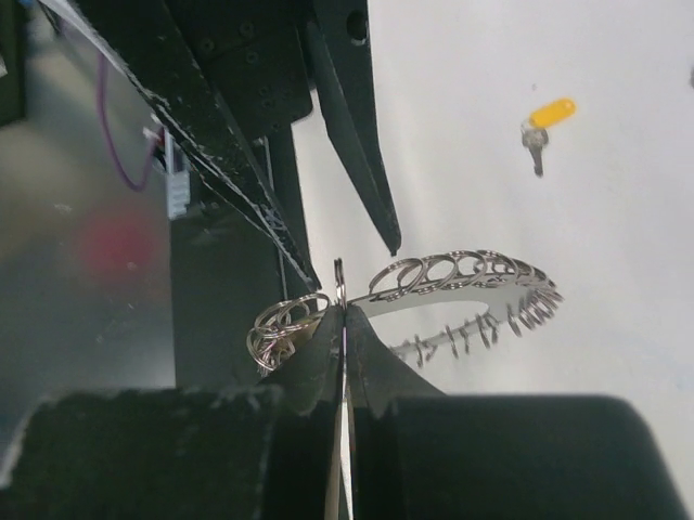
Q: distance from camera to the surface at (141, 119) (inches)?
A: About 21.8 inches.
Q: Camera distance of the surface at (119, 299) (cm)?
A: About 49.0 centimeters.
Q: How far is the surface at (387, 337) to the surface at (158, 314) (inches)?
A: About 10.2 inches.
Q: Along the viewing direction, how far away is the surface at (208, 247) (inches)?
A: About 18.9 inches.
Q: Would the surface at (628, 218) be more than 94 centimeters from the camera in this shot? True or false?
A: False.
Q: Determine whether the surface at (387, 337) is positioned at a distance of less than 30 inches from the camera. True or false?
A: True.
